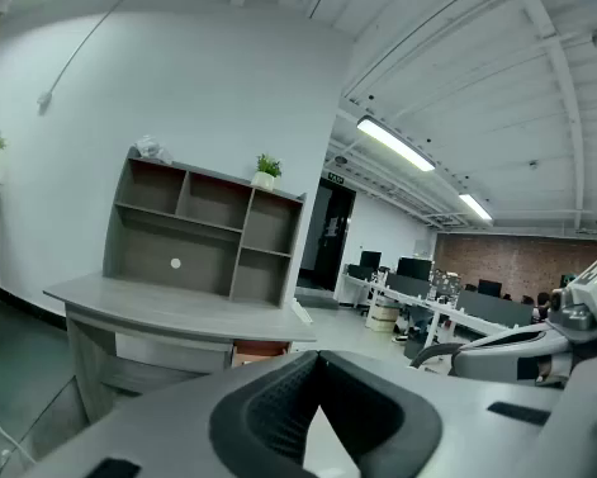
**depth from camera for the spot at pixel (460,221)
(Unit: meters) Roughly is fine. Answer in JSON.**
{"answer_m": 4.1}

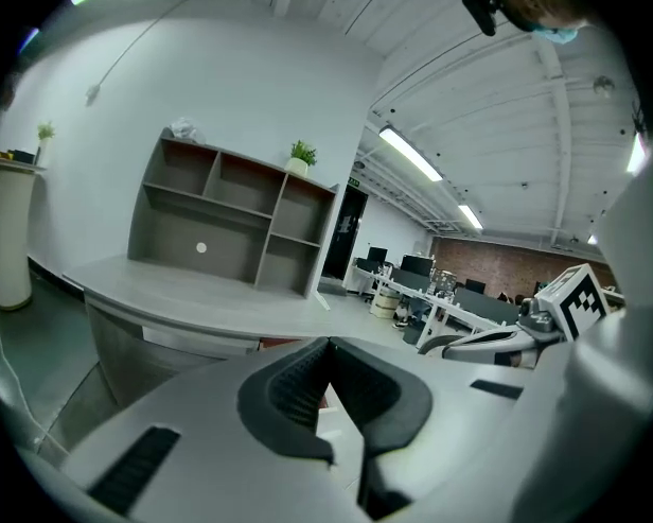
**depth from camera for the spot at pixel (260,123)
(Unit: meters) Roughly is fine. Answer in JSON.**
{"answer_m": 0.6}

